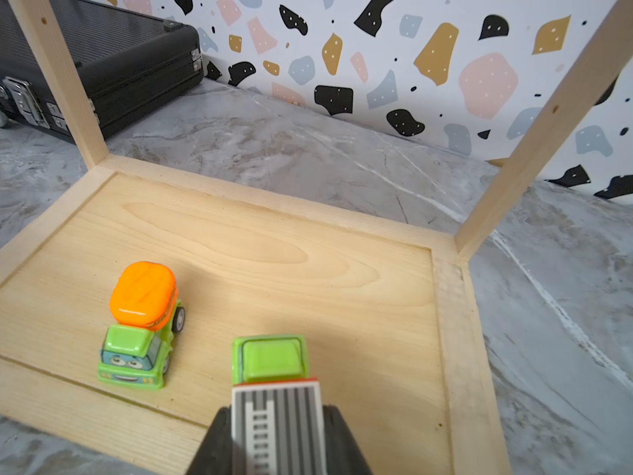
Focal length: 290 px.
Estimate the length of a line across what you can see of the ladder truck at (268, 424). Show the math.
Actual size: about 2.5 cm
Opposite edges: (231, 428), (323, 419)
Size in the image = sqrt((323 - 231)^2 + (428 - 419)^2) = 92 px
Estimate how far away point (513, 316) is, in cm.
20.3
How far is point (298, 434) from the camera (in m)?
0.078
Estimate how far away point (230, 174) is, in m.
0.285
